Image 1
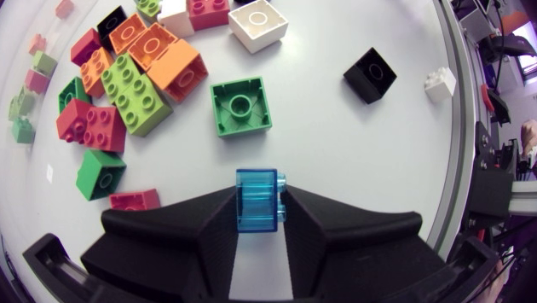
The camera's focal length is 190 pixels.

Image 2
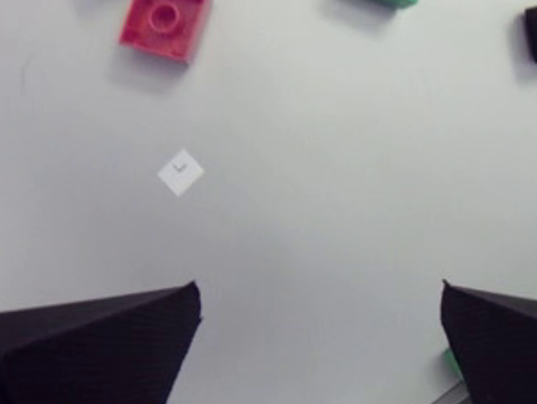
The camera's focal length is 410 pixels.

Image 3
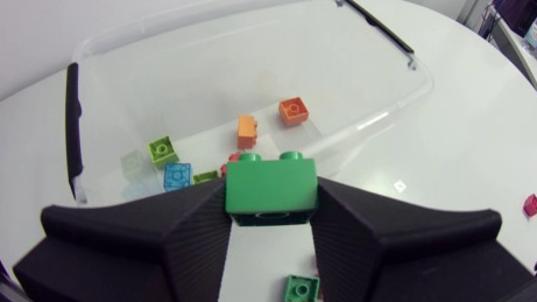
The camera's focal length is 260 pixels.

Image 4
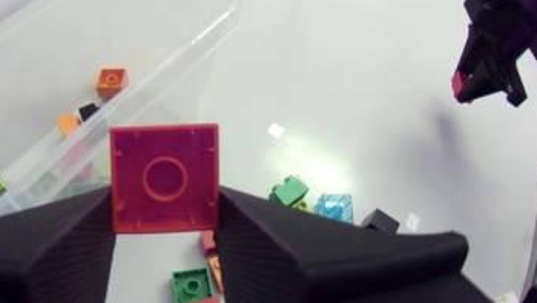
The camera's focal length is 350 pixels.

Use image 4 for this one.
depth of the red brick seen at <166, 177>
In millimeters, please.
Along the camera's viewing axis, the red brick seen at <166, 177> is 98 millimeters out.
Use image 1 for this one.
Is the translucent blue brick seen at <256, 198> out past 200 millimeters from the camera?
no
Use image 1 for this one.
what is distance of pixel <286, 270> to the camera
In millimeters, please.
Looking through the camera, pixel <286, 270> is about 129 millimeters away.
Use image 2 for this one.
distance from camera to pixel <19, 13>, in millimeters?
Looking through the camera, pixel <19, 13> is about 169 millimeters away.
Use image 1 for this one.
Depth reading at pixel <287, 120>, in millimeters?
Along the camera's viewing axis, pixel <287, 120> is 133 millimeters out.
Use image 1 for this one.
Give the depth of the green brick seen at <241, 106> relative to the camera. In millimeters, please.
The green brick seen at <241, 106> is at a depth of 118 millimeters.
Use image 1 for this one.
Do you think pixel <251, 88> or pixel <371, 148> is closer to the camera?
Between pixel <251, 88> and pixel <371, 148>, the one closer to the camera is pixel <251, 88>.
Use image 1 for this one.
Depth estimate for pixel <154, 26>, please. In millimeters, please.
Looking through the camera, pixel <154, 26> is about 103 millimeters away.
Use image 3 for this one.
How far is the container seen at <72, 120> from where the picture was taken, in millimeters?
The estimated depth of the container seen at <72, 120> from the camera is 139 millimeters.
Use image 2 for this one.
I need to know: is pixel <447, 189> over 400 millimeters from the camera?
no
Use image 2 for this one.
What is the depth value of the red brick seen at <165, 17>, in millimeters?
The depth at the red brick seen at <165, 17> is 161 millimeters.
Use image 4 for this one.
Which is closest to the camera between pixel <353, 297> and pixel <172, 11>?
Comparing pixel <353, 297> with pixel <172, 11>, the nearer to the camera is pixel <353, 297>.
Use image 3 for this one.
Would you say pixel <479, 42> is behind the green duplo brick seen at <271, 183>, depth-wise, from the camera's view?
yes
